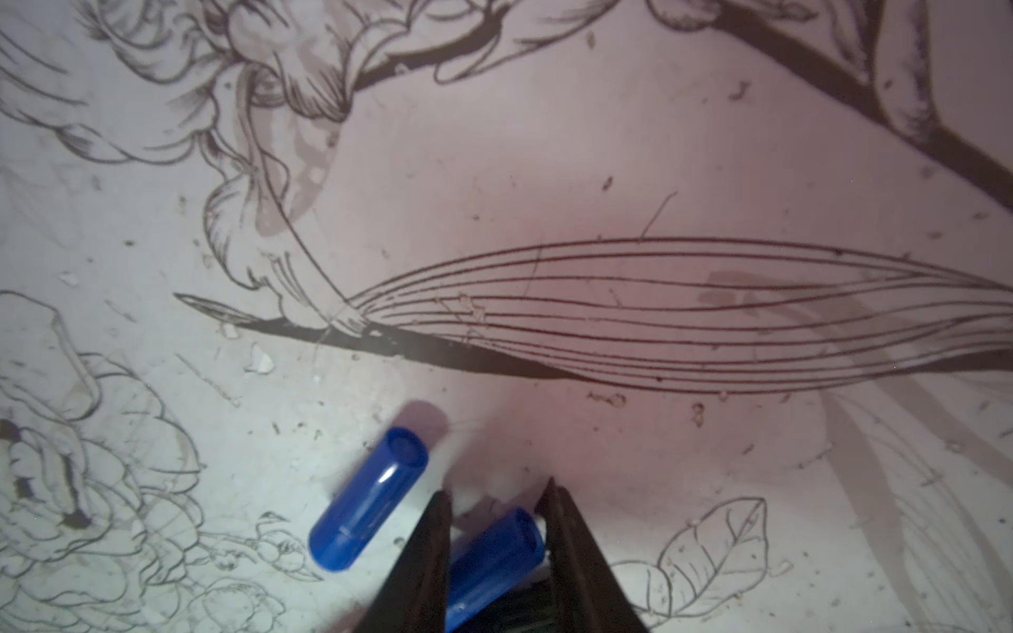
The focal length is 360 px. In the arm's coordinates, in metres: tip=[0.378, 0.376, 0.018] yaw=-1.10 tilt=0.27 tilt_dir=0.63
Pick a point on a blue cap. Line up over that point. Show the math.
Blue cap: at (392, 469)
Spot straight below the gripper: (493, 503)
Gap right in the image ≈ -0.023 m
Gap up in the image ≈ 0.016 m
Image right, in the arm's axes = (cos(yaw), sin(yaw)) = (cos(-1.10), sin(-1.10)) = (0.454, -0.891)
Image up, in the arm's axes = (-sin(yaw), cos(yaw)) = (0.891, 0.454)
Move = gap right × image right + gap up × image up = -0.023 × (0.454, -0.891) + 0.016 × (0.891, 0.454) = (0.004, 0.028) m
New position = tip + move = (0.378, 0.376) + (0.004, 0.028) = (0.382, 0.404) m
Distance to move = √(0.004² + 0.028²) = 0.028 m
Lined up before moving (within 0.02 m)? 0.028 ≥ 0.02, so no
